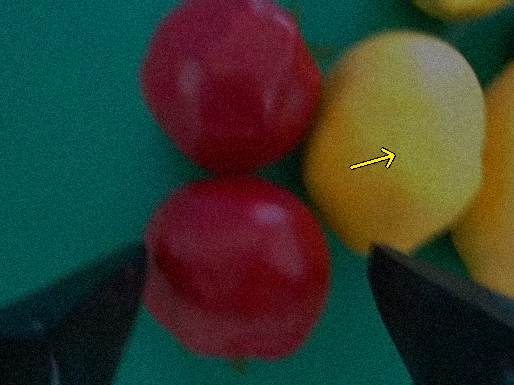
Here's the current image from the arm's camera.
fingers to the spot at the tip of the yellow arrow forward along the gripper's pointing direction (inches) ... 0.5
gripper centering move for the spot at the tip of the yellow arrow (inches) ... 1.7 to the right; 1.2 up
